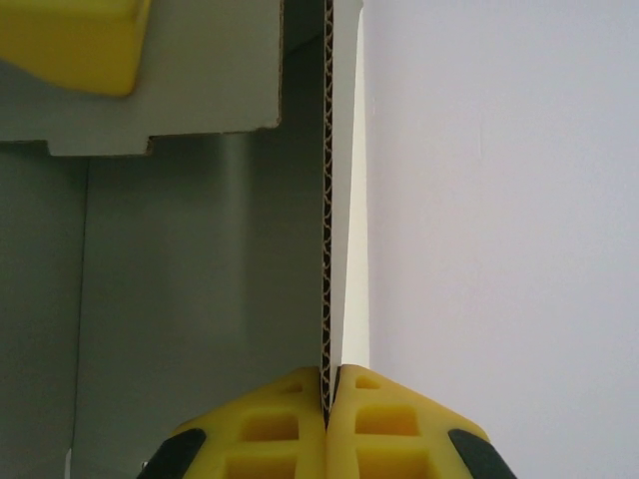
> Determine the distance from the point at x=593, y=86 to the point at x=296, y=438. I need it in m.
0.439 m
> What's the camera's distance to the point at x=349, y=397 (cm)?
7.4 cm
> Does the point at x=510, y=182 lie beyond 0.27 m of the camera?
yes
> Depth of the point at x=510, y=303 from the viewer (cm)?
43.5 cm
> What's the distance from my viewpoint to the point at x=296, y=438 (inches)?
2.6 in
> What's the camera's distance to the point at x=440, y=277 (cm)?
46.4 cm
